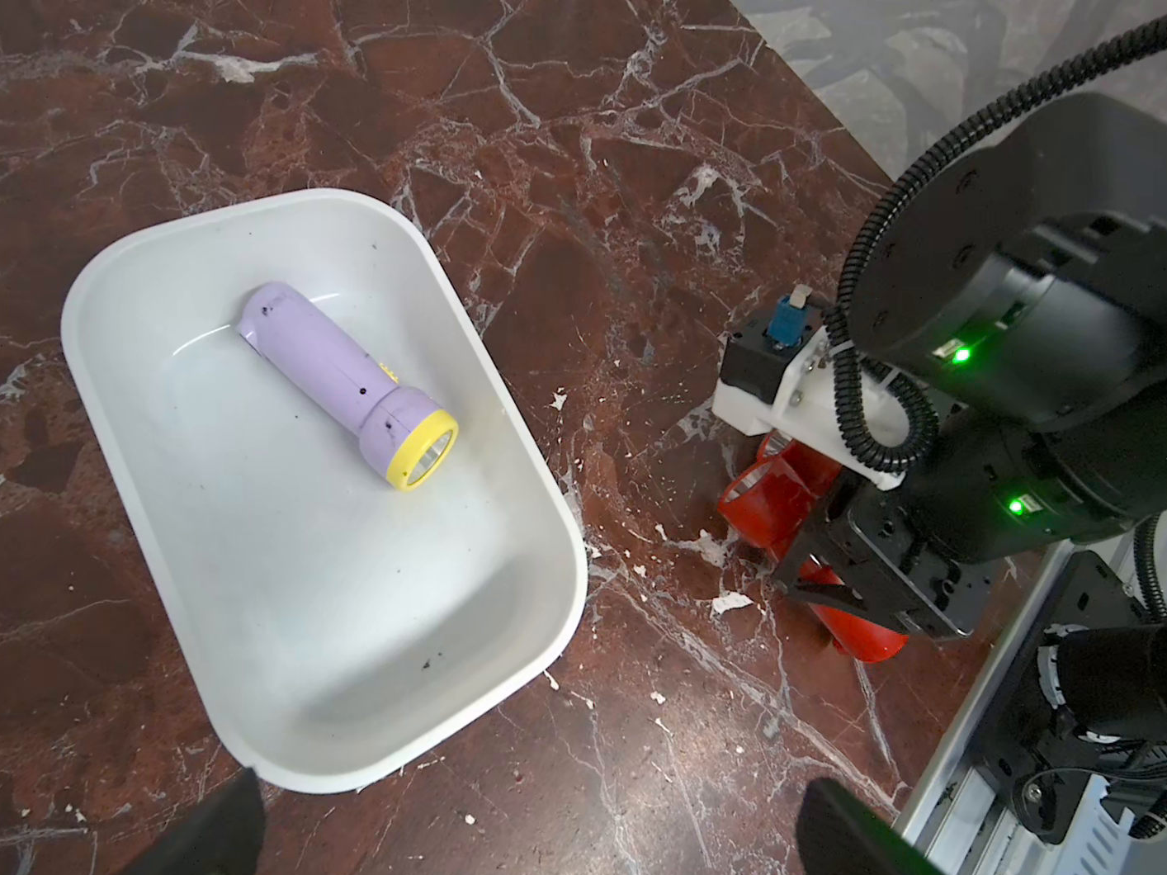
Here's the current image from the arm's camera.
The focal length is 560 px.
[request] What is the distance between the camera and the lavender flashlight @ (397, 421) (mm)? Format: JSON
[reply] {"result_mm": 273}
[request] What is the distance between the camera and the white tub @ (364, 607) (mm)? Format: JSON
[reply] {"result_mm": 288}
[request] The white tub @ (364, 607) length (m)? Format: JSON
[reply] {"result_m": 0.246}
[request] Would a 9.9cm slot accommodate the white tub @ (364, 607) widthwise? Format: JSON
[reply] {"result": false}
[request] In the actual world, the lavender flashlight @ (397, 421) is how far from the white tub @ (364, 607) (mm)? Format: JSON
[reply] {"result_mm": 92}
